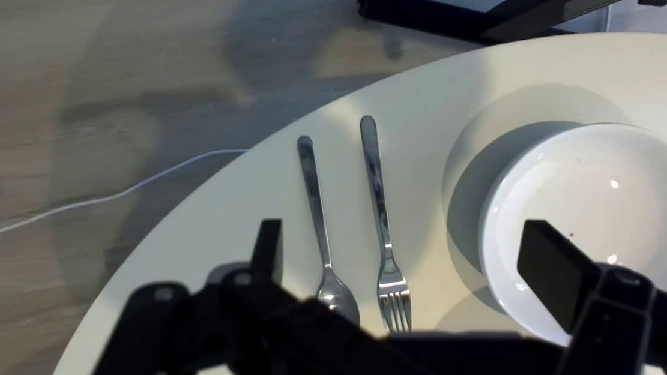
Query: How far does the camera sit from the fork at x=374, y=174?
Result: about 38.5 centimetres
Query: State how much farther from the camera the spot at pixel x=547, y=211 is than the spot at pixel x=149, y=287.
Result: about 28.1 centimetres
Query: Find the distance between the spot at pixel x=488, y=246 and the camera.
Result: about 35.4 centimetres
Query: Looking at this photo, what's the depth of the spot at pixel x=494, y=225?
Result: about 36.0 centimetres
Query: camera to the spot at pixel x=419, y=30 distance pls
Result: about 106.4 centimetres
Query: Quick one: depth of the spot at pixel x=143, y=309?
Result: about 10.0 centimetres
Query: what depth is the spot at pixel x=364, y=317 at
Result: about 40.8 centimetres
